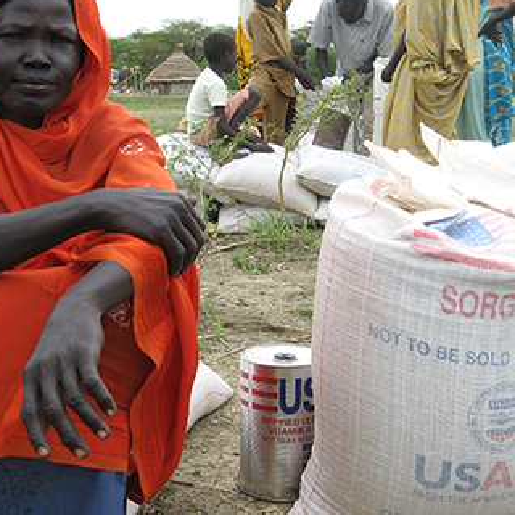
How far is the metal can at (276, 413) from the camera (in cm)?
168.9
